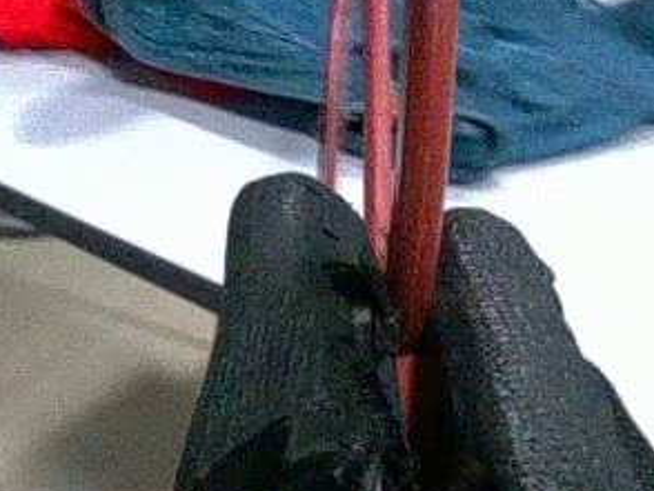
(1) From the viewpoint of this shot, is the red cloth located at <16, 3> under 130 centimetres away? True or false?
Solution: true
